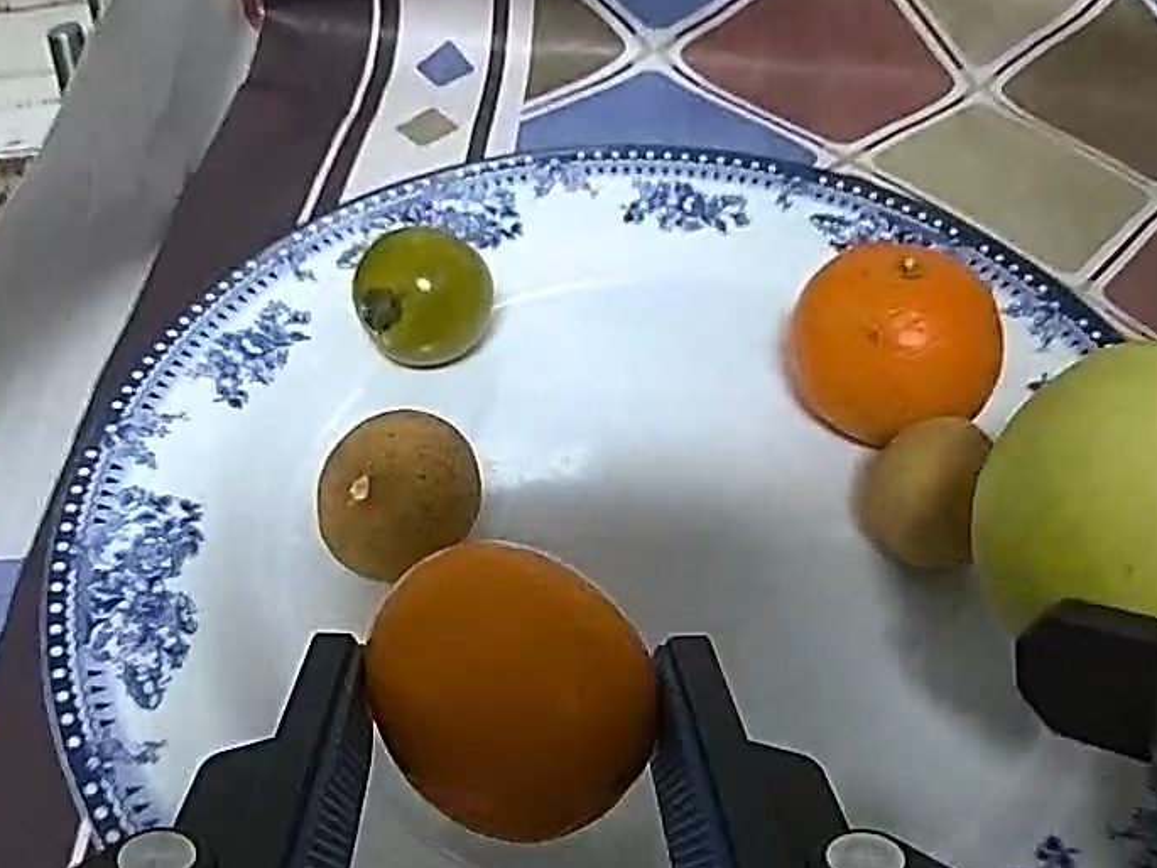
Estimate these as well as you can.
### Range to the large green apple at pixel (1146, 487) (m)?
0.105 m.

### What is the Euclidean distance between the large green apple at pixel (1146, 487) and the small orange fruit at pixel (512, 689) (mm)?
76 mm.

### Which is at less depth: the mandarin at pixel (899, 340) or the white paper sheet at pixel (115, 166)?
The mandarin.

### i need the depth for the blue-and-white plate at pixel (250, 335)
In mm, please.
204 mm.

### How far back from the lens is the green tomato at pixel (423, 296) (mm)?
195 mm.

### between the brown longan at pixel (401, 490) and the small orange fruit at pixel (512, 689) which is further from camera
The brown longan.

